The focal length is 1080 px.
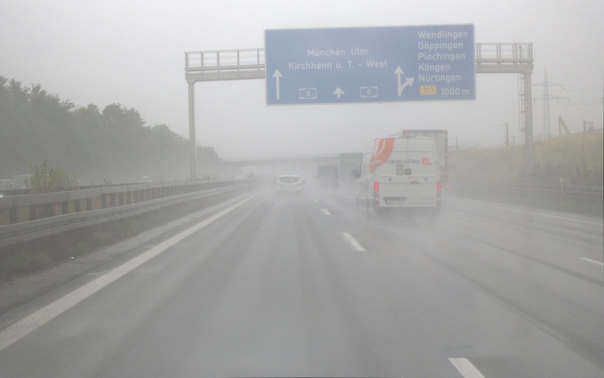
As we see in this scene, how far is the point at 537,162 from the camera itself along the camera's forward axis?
66.1m

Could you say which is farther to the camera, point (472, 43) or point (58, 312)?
point (472, 43)

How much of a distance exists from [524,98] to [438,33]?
261 inches

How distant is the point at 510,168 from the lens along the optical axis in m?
66.3

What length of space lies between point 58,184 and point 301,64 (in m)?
46.8

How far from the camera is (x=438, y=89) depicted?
66677mm

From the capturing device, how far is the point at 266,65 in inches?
2620

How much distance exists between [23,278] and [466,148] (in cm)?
5354

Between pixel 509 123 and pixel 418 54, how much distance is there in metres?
6.98

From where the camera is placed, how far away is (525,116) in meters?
66.0

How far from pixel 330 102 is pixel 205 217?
1047cm

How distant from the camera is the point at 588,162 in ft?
214

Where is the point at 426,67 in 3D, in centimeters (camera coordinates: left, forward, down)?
(-779, 6647, -718)

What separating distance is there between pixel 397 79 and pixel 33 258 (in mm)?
51755

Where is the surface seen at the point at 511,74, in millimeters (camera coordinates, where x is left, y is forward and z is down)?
(-12960, 66060, -6754)

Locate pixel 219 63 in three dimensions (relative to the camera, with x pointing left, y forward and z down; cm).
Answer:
(496, 6645, -746)

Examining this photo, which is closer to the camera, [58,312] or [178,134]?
[58,312]

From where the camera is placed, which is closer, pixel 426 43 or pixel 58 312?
pixel 58 312

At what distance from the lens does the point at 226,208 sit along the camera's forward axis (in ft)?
219

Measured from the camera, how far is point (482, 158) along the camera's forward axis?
66562 mm

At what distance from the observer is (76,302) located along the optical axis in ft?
40.7
